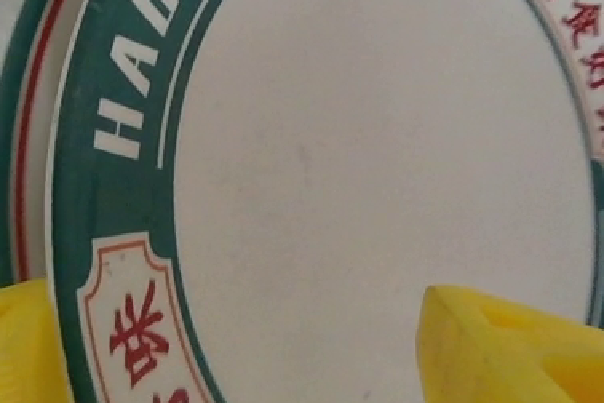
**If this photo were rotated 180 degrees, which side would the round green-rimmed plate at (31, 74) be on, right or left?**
right

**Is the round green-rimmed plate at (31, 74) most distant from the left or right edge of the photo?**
right

